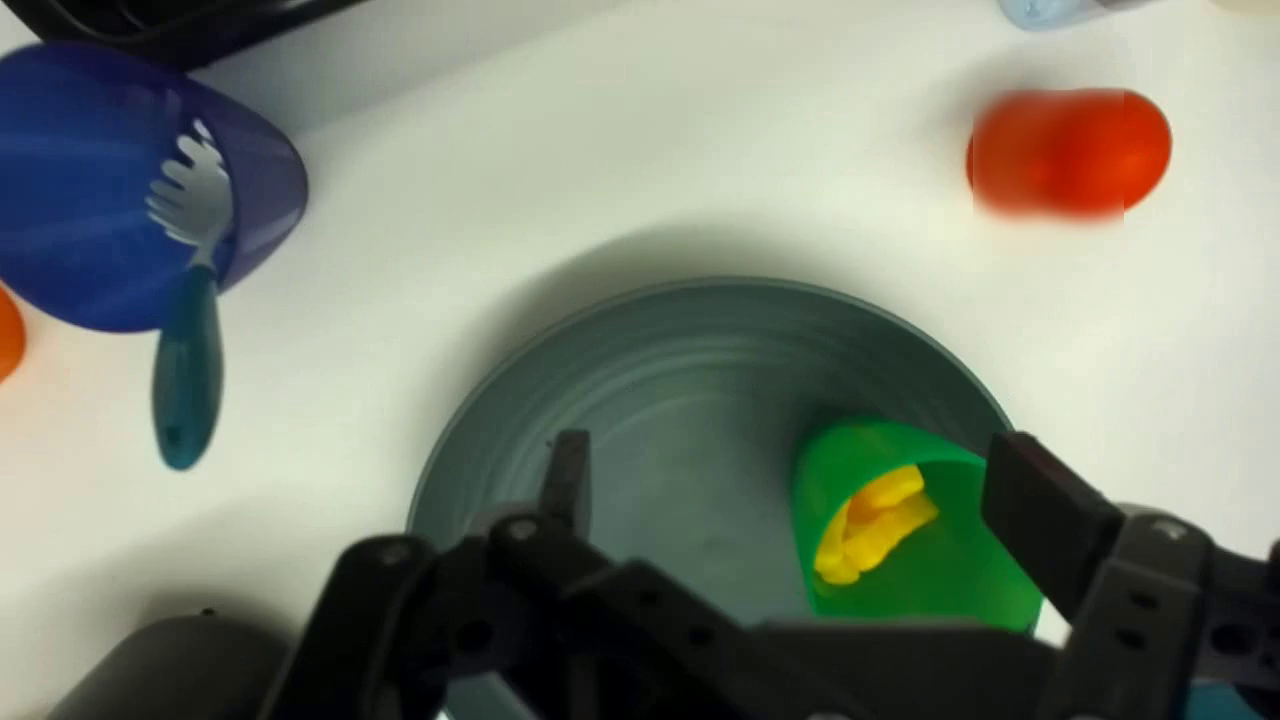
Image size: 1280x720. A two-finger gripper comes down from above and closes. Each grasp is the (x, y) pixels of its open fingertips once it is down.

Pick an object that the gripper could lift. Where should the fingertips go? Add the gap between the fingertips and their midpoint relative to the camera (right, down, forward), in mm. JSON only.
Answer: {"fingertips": [[1044, 250], [1079, 55]], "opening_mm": 64, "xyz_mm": [142, -70, 250]}

